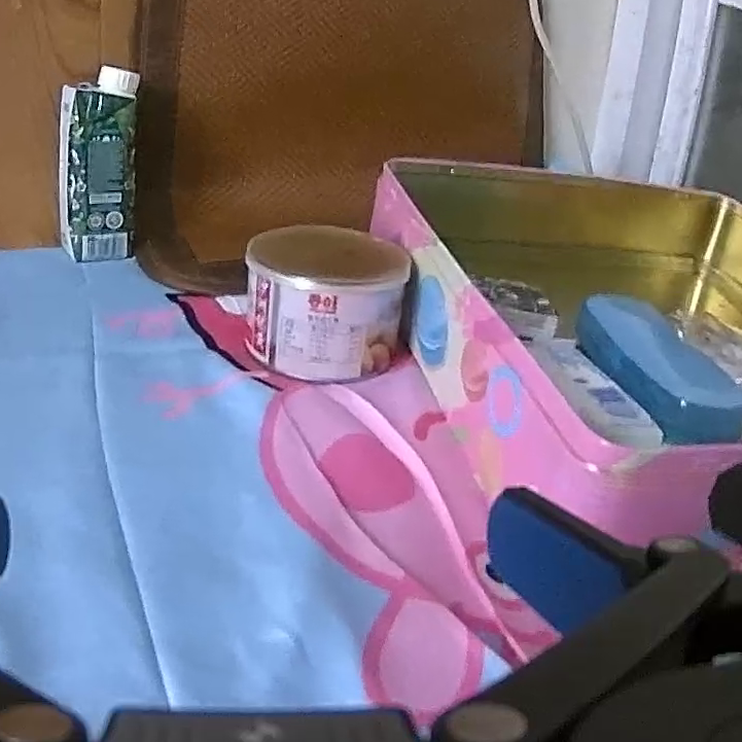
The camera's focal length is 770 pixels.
the tin can at (328, 290) grasp width ... 76 millimetres
measured depth of the tin can at (328, 290) ... 363 millimetres
